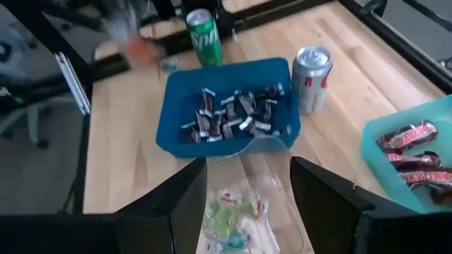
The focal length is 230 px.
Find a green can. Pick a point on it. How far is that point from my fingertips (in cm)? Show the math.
Where the fingertips would meet: at (252, 166), depth ≈ 10.9 cm
Green can: at (203, 35), depth ≈ 49.4 cm
Ahead = object depth - fingertip depth = 49.4 - 10.9 = 38.5 cm
Right of the fingertips ≈ -7.0 cm
Down from the fingertips ≈ -21.6 cm
Total distance = √(ahead² + right² + down²) = √(38.5² + (-7.0)² + (-21.6)²) = 44.7 cm
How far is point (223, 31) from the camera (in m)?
0.628
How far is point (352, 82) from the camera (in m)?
0.484
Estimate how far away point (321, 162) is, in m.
0.403
